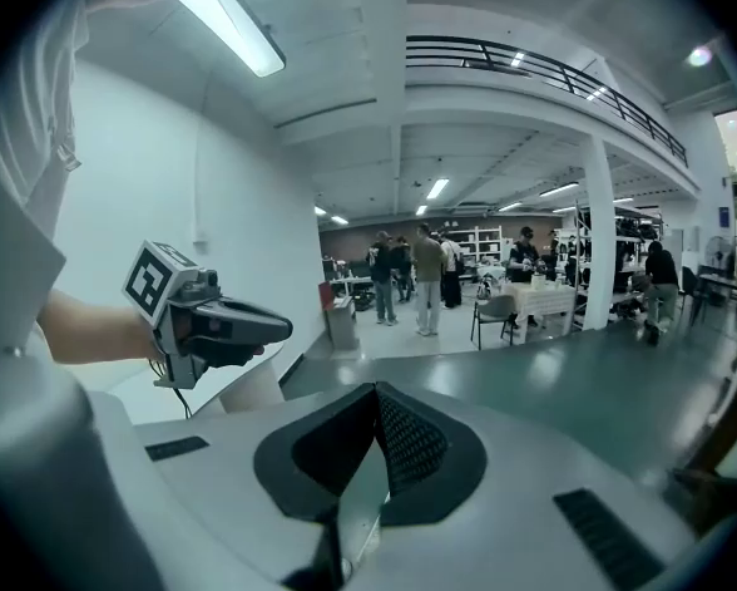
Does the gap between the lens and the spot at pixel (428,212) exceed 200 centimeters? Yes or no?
Yes
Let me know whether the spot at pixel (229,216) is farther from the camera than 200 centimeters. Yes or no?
No
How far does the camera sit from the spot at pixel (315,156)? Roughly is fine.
230 centimeters
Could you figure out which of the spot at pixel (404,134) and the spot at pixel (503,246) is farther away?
The spot at pixel (503,246)
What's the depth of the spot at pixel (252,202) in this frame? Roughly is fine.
134 centimeters
